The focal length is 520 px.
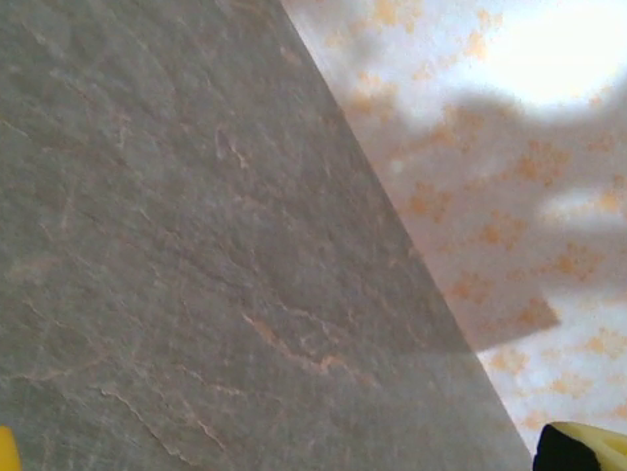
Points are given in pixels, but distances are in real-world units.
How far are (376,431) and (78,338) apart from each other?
290 mm

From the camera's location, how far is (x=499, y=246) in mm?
644

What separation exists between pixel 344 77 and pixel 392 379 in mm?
312

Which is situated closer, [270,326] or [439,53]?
[270,326]

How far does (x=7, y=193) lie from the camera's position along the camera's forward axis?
216 mm

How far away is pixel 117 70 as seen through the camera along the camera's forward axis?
0.30 m

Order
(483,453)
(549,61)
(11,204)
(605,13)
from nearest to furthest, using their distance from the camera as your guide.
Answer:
(11,204) < (605,13) < (549,61) < (483,453)

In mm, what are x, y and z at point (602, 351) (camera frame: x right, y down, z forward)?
(378, 153, 706)

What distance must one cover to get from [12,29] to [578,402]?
2.700 ft

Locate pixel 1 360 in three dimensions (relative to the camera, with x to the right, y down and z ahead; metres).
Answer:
(-0.123, 0.049, 0.193)

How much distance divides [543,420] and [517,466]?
87 mm

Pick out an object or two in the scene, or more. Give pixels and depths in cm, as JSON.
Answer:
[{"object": "worktop", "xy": [118, 204], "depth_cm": 26.9}]

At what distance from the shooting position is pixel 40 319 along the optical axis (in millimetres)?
213

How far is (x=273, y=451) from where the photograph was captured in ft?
1.04

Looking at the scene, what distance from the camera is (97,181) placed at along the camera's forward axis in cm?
26.1

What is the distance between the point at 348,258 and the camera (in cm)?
48.6

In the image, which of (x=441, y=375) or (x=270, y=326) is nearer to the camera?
(x=270, y=326)

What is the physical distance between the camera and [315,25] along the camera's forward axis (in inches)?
20.99
